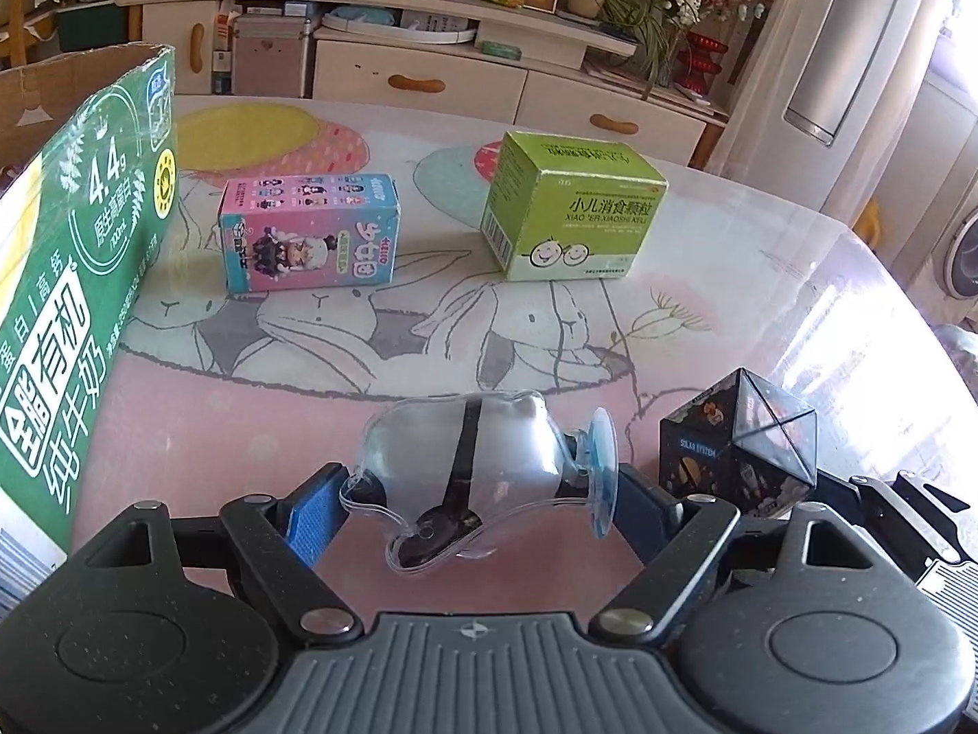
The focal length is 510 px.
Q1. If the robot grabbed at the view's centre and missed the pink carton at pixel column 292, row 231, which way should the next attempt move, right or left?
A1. Left

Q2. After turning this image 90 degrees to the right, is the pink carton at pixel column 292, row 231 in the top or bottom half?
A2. Top

